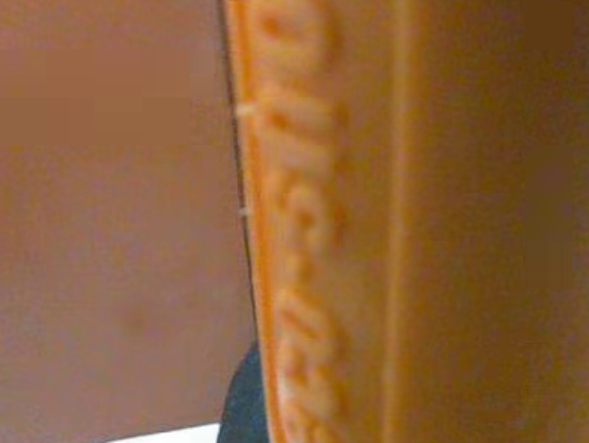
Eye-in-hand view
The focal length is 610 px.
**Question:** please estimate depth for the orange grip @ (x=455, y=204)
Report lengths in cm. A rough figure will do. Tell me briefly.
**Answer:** The range from the camera to the orange grip @ (x=455, y=204) is 5 cm.

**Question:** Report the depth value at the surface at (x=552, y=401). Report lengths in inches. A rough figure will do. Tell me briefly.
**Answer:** The range from the camera to the surface at (x=552, y=401) is 2 in.

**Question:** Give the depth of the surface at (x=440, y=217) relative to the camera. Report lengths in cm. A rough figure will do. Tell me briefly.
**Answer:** From the lens, the surface at (x=440, y=217) is about 5 cm away.

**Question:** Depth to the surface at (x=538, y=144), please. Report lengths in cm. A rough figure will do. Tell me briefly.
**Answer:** The distance between the lens and the surface at (x=538, y=144) is 4 cm.

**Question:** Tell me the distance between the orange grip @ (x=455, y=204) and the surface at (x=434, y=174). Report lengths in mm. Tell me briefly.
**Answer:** The straight-line distance between the orange grip @ (x=455, y=204) and the surface at (x=434, y=174) is 3 mm.

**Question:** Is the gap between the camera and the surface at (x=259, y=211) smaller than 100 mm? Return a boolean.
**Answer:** true

